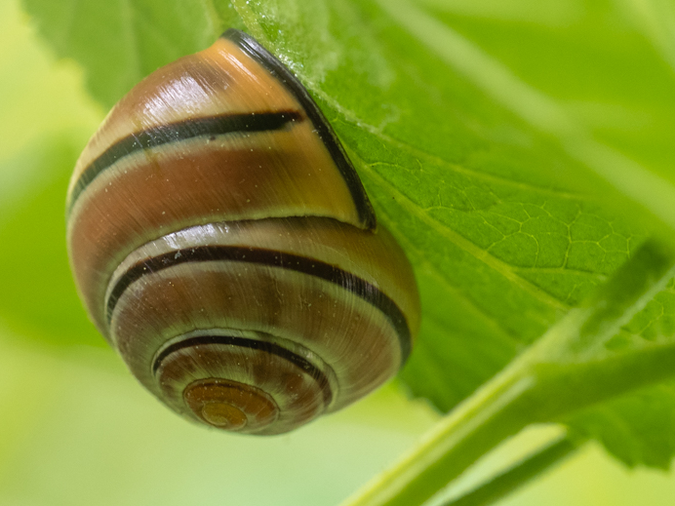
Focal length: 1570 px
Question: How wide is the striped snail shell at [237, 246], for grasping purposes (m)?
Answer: 0.021 m.

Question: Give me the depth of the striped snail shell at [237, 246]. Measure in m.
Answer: 0.085 m.

